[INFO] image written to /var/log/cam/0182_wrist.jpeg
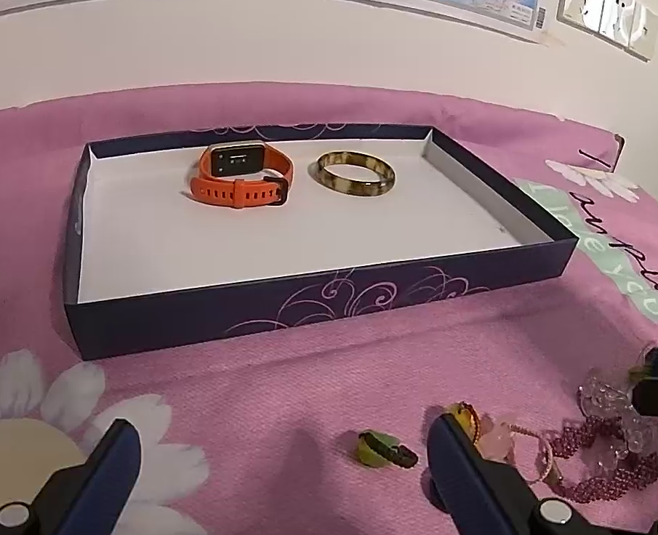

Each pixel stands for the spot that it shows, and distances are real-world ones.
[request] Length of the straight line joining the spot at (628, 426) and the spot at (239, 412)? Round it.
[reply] 0.19 meters
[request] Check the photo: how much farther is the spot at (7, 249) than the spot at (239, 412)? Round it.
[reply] 0.06 meters
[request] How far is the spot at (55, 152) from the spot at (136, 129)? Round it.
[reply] 0.08 meters
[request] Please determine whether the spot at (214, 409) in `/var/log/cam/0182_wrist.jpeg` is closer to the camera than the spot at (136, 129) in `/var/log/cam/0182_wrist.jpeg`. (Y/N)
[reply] Y
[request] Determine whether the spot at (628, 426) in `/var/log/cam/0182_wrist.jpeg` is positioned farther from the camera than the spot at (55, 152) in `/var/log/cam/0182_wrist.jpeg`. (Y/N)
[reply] N
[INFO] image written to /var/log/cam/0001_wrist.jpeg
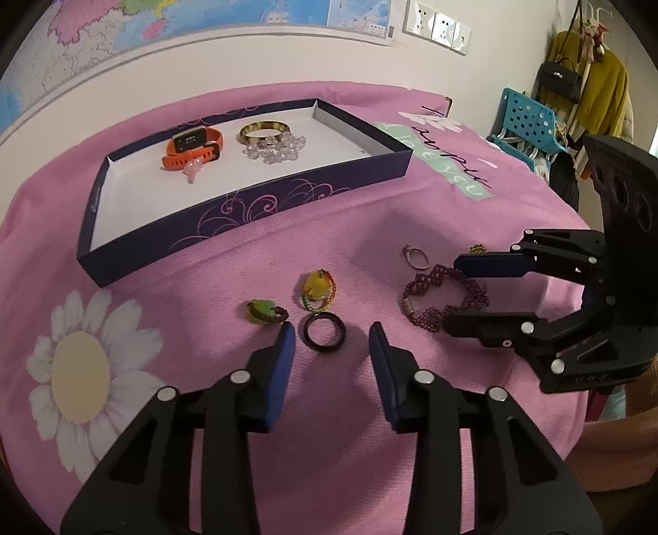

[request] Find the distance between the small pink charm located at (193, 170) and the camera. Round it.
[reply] 0.21 meters
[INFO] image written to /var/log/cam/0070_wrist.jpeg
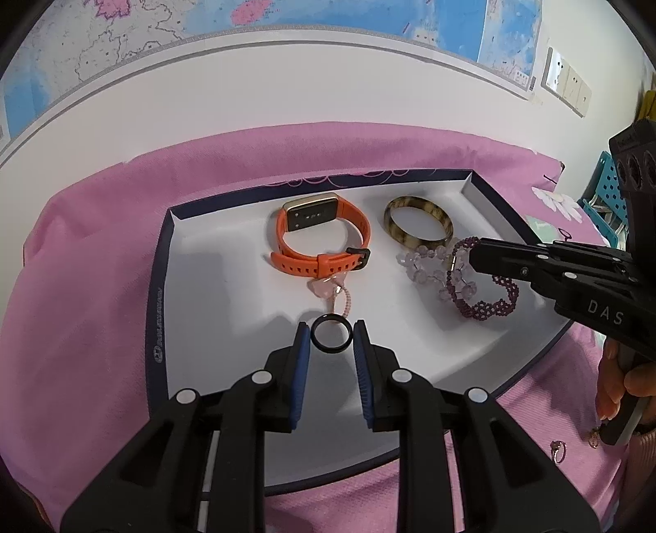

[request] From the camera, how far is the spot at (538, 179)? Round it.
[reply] 0.36 meters
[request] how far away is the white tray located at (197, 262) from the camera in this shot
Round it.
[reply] 0.17 meters
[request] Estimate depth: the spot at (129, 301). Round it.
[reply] 0.14 meters
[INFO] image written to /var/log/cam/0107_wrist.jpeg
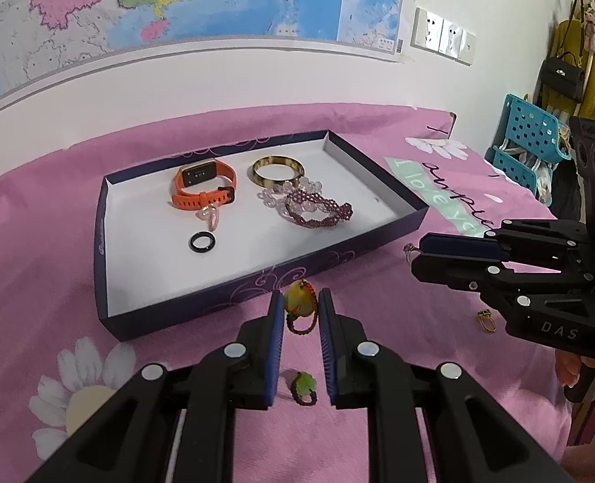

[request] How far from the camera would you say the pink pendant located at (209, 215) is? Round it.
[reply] 0.25 meters
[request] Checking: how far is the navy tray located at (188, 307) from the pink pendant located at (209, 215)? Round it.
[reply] 0.11 meters
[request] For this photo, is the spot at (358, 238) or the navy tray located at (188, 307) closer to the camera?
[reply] the navy tray located at (188, 307)
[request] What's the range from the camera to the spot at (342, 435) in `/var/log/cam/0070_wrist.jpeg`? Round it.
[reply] 0.11 meters
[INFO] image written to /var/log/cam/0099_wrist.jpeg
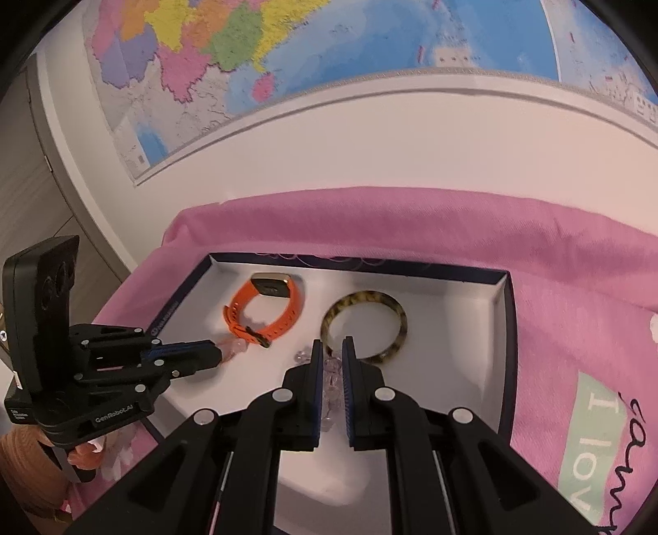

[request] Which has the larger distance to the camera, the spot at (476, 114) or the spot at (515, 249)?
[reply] the spot at (515, 249)
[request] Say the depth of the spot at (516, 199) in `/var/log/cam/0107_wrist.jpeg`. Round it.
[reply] 0.36 meters
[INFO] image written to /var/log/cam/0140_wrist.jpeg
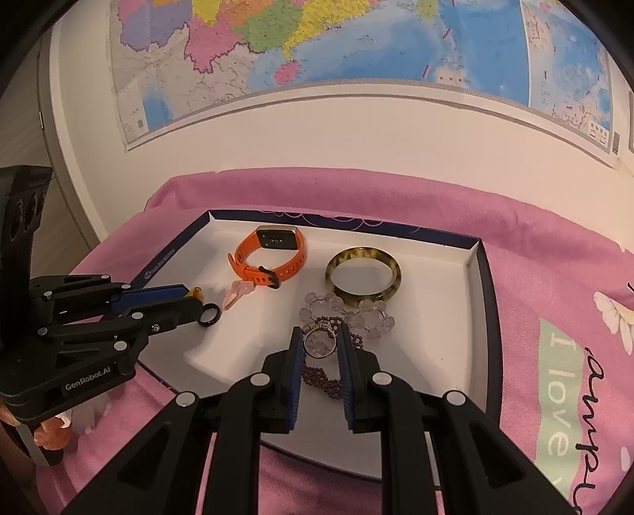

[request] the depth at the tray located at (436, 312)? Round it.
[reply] 0.17 meters
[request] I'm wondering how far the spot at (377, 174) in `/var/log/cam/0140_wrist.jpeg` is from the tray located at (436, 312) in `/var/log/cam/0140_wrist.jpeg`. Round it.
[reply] 0.18 meters
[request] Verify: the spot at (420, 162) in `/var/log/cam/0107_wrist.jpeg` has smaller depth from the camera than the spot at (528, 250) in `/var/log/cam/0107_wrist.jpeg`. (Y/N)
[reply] N
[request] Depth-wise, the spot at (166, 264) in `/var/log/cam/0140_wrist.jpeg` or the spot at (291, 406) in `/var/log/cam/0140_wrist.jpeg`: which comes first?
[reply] the spot at (291, 406) in `/var/log/cam/0140_wrist.jpeg`
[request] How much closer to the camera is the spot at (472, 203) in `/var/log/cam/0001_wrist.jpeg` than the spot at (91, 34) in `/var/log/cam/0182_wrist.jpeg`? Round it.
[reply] 0.09 meters
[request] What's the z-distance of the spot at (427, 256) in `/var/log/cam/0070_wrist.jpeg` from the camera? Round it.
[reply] 0.18 meters
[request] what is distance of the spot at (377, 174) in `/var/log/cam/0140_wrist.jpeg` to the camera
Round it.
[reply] 0.26 meters
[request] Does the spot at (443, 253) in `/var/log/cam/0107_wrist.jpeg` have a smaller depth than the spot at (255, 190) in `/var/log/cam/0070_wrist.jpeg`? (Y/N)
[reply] Y
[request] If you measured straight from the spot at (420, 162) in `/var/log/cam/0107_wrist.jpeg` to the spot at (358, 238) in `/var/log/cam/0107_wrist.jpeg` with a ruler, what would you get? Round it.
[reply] 0.23 meters
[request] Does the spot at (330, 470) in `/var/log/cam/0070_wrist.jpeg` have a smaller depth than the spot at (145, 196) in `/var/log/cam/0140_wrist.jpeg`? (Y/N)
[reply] Y
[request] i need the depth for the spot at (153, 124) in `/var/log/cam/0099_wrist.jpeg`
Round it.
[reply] 0.29 meters
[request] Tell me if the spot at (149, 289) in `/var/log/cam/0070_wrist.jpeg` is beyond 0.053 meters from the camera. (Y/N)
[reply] Y
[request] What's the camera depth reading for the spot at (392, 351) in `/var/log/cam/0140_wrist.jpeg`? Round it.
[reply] 0.15 meters
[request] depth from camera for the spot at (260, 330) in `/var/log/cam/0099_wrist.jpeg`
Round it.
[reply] 0.19 meters
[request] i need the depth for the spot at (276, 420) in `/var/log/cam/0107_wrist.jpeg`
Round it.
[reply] 0.14 meters
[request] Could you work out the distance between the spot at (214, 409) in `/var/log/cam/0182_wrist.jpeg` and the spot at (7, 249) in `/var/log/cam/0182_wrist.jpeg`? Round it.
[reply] 0.18 meters
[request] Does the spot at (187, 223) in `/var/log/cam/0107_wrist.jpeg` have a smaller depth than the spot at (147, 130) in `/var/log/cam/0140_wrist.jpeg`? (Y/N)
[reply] Y
